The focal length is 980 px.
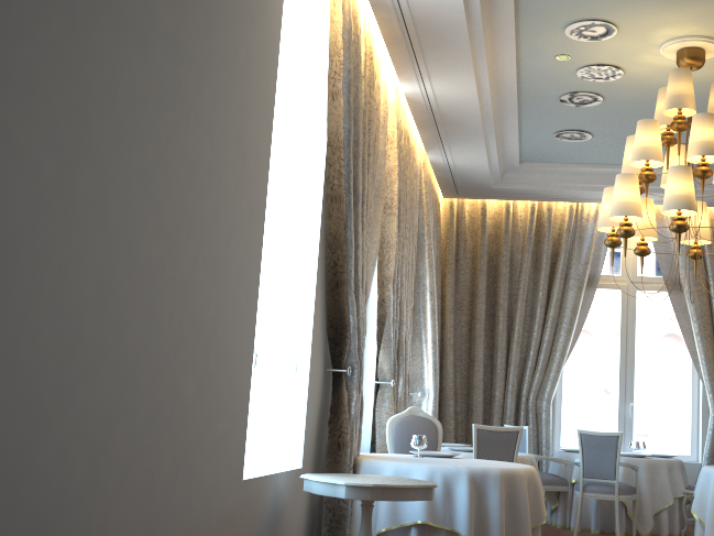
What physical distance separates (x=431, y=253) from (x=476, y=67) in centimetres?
348

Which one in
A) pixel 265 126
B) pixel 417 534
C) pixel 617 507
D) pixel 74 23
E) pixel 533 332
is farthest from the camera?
pixel 533 332

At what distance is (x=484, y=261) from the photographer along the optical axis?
12873mm

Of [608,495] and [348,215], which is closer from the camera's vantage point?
[348,215]

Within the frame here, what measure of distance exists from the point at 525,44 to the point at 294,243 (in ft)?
9.67

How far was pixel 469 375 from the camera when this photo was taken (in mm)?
12898

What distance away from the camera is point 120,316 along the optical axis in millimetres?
3558

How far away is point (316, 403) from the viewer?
6840 mm

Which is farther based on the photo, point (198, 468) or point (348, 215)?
point (348, 215)

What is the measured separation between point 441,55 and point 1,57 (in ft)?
18.3

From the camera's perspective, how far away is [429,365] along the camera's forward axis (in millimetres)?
11488

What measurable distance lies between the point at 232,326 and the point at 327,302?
2.15 meters

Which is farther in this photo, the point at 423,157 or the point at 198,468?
the point at 423,157

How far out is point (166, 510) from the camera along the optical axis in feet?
13.4

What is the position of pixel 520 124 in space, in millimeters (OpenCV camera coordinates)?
(1777, -1550, 10480)

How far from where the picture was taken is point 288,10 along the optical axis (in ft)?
23.0

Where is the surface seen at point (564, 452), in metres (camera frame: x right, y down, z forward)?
(2.40, 2.13, 11.16)

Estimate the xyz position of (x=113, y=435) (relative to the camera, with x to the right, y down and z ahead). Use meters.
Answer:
(-0.87, 0.60, 3.55)

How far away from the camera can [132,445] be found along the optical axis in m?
3.72

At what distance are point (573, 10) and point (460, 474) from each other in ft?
11.9

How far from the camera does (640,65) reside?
27.9 feet

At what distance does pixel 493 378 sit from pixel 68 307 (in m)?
9.91

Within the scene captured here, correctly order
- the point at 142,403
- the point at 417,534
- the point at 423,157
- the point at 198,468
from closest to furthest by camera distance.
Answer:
the point at 142,403
the point at 198,468
the point at 417,534
the point at 423,157
